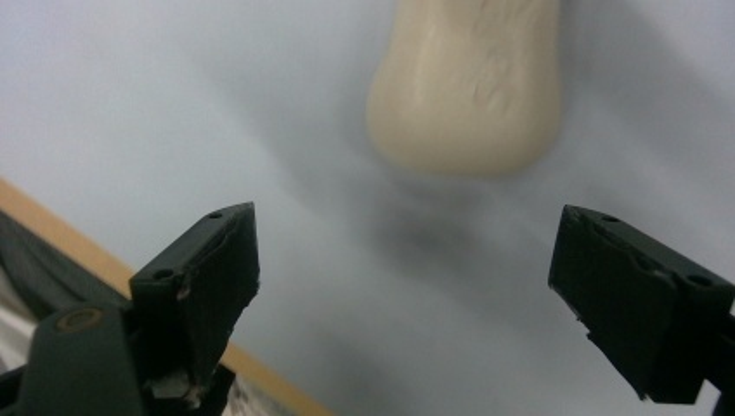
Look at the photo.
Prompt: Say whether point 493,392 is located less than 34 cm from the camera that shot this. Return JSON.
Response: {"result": true}

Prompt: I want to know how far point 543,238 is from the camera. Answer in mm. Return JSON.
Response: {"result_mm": 135}

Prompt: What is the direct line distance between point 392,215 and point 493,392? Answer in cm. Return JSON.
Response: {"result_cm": 9.1}

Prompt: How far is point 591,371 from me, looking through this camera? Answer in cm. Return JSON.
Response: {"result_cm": 15.2}

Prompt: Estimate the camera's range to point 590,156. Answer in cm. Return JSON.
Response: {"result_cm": 12.4}

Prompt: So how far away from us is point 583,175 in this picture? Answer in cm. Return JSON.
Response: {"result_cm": 12.6}

